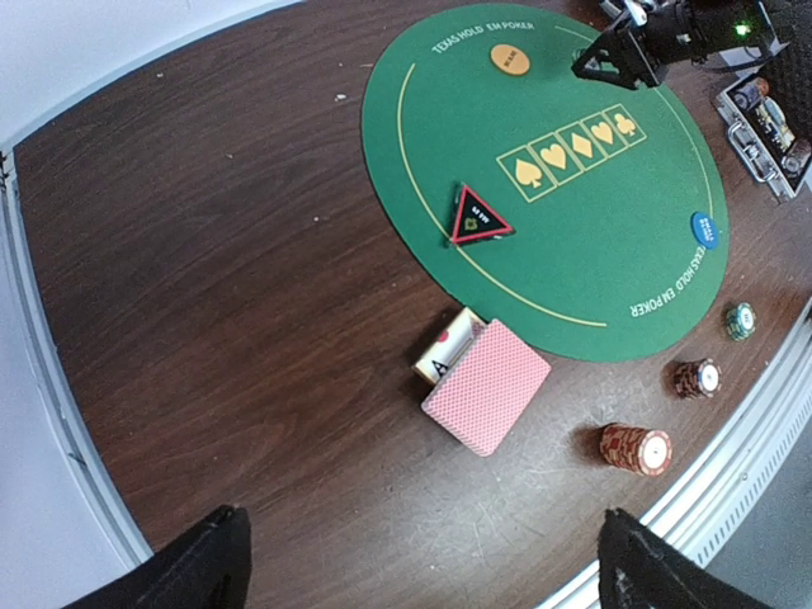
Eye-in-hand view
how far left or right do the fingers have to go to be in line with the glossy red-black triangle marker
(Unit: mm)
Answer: right: 50
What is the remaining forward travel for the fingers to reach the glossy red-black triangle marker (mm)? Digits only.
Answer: 315
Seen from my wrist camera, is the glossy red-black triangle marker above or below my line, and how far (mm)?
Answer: up: 10
